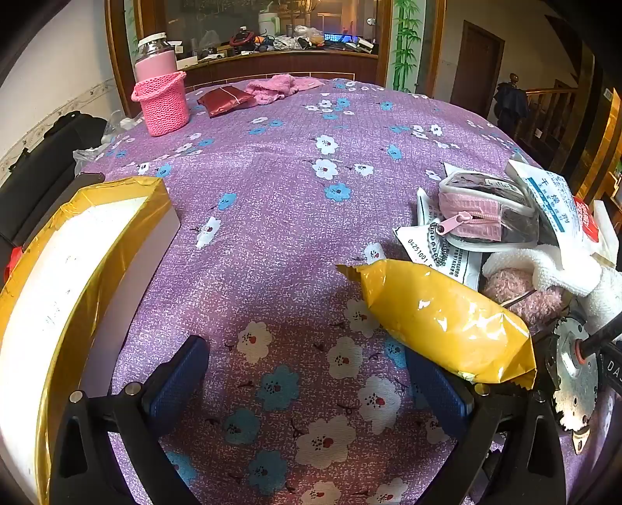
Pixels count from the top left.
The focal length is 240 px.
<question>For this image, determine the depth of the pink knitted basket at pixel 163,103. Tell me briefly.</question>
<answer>The pink knitted basket at pixel 163,103 sits about 25.2cm away.</answer>
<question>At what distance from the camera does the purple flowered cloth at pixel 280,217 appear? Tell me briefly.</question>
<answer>About 15.8cm from the camera.</answer>
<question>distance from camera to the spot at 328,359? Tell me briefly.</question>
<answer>It's roughly 10.5cm from the lens.</answer>
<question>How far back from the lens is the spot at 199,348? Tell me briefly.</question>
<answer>The camera is 9.3cm from the spot at 199,348.</answer>
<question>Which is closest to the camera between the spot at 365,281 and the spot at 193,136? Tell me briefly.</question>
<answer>The spot at 365,281 is closer to the camera.</answer>
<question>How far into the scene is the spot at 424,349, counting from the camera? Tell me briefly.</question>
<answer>Roughly 7.3cm from the viewpoint.</answer>
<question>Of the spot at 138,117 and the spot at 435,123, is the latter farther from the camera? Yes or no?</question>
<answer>no</answer>
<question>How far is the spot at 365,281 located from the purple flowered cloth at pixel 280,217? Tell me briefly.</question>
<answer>Around 9.1cm, point to point.</answer>
